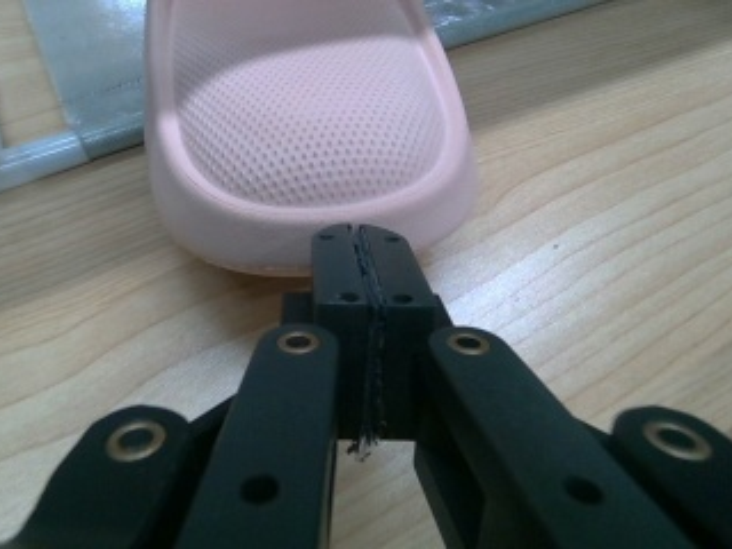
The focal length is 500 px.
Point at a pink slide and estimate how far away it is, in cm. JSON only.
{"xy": [307, 138], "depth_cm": 10.4}
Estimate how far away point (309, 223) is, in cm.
10.1
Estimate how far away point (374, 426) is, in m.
0.082
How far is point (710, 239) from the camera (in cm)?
16.1
